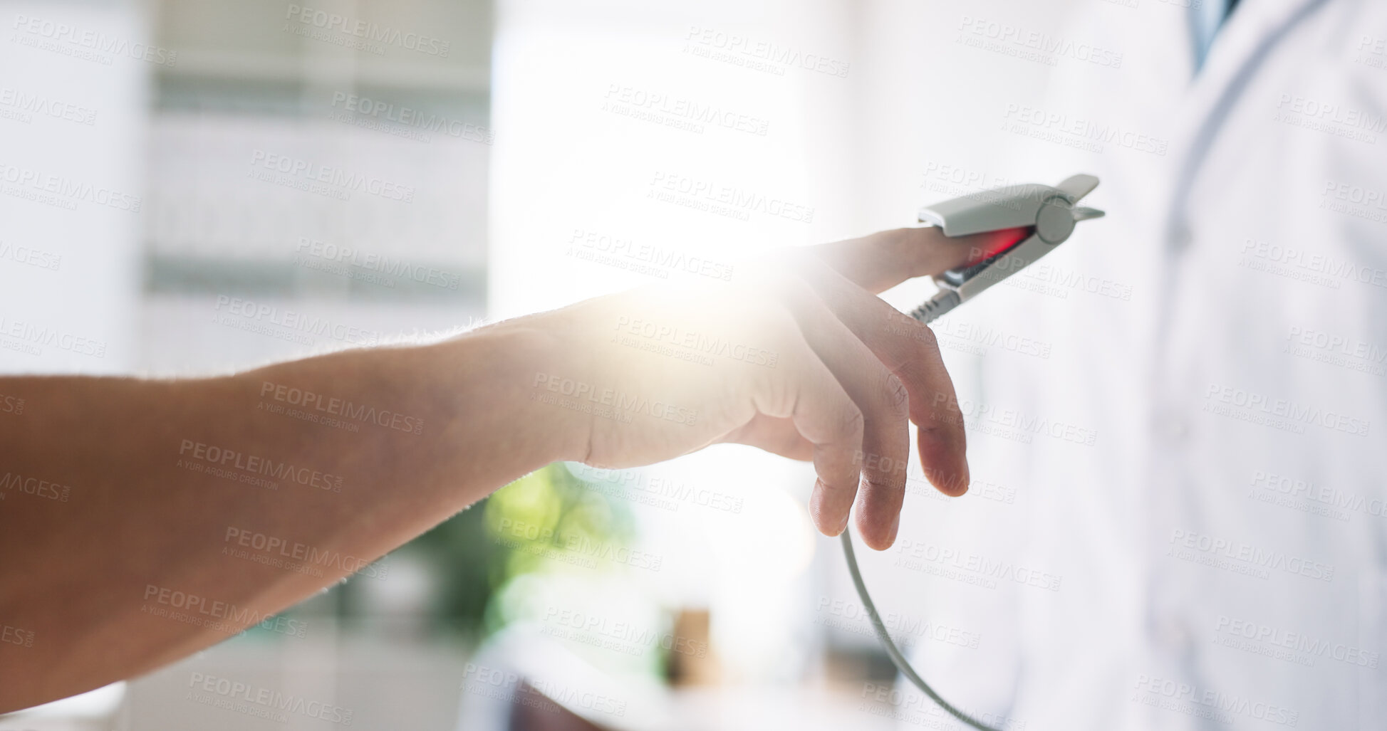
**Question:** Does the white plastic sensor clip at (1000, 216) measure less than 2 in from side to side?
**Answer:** yes

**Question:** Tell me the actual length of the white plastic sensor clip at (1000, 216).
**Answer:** 2.6 in

